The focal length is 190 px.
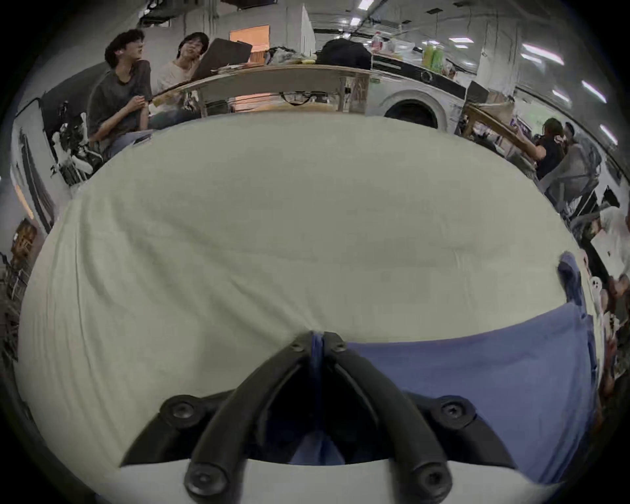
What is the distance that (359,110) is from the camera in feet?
2.598

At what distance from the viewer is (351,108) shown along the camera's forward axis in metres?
0.805

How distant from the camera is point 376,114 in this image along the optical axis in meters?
0.777

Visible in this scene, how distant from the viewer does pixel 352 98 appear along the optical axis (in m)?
0.745

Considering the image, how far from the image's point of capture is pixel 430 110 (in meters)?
0.700

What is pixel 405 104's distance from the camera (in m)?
0.713

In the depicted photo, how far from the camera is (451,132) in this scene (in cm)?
76.8

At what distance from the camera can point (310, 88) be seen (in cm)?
66.1

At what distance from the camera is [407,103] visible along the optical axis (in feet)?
2.322
